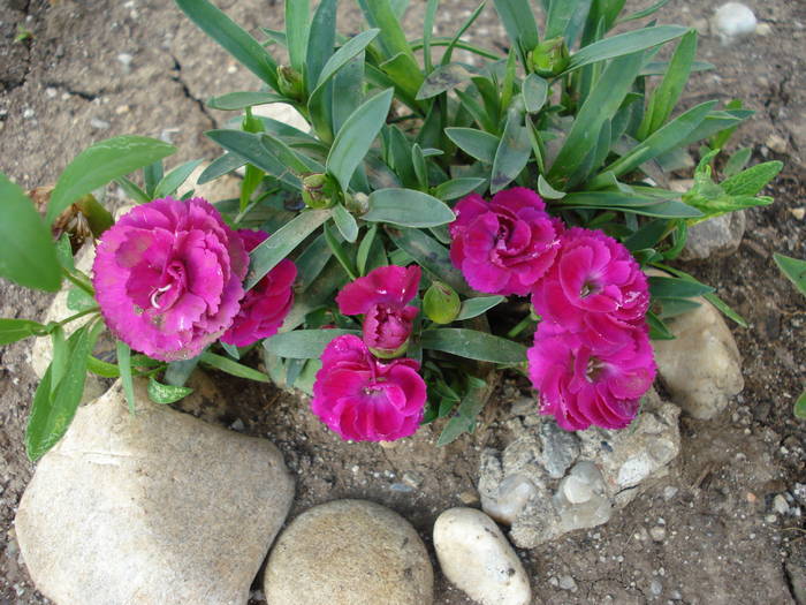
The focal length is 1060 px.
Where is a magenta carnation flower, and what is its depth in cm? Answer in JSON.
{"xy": [169, 277], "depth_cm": 29.7}
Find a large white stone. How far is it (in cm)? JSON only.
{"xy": [151, 508], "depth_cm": 36.8}
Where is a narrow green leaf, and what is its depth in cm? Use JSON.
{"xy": [62, 398], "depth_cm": 32.8}
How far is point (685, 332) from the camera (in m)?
0.396
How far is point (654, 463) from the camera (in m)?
0.374
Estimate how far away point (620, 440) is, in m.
0.375
